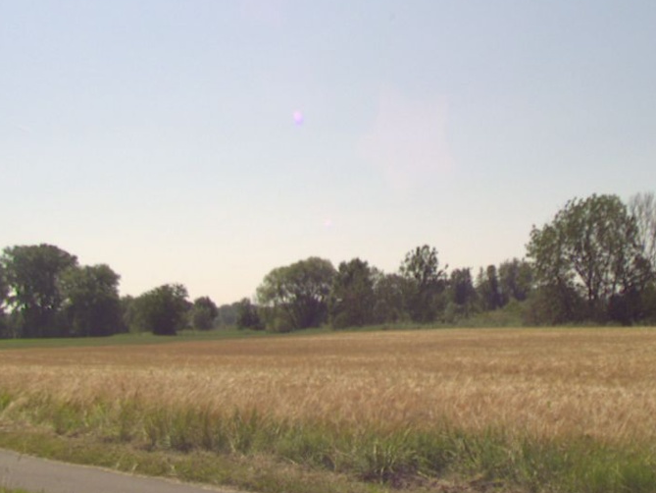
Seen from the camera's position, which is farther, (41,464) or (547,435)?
(41,464)

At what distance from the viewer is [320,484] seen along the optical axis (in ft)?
35.5

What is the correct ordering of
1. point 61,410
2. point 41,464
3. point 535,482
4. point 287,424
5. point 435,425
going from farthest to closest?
point 61,410 → point 41,464 → point 287,424 → point 435,425 → point 535,482

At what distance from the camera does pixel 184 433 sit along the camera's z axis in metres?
13.8

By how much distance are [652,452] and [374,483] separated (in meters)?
3.00

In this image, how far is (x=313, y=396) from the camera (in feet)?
55.6

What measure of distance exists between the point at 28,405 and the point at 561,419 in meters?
11.6

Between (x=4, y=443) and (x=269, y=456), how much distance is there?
19.7 ft

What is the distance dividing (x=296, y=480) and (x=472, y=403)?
391cm

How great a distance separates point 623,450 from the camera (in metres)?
9.82

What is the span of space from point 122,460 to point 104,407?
13.3 feet

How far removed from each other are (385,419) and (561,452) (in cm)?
318

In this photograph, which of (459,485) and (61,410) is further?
(61,410)

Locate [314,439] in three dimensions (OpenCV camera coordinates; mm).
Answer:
(-175, 2363, 12194)

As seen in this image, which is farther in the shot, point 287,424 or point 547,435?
point 287,424

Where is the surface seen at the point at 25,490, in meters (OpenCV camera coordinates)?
(-3.63, 2.84, 11.63)

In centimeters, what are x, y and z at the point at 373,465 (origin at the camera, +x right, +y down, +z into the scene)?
(52, 243, 1101)

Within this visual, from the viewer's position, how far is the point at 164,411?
14.1 meters

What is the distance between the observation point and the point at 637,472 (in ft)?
29.3

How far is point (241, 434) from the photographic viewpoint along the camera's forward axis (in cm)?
1392

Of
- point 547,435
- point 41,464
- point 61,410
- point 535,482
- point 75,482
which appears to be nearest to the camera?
point 535,482

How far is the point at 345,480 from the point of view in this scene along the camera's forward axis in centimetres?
1106

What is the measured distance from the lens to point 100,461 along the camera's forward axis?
13800mm
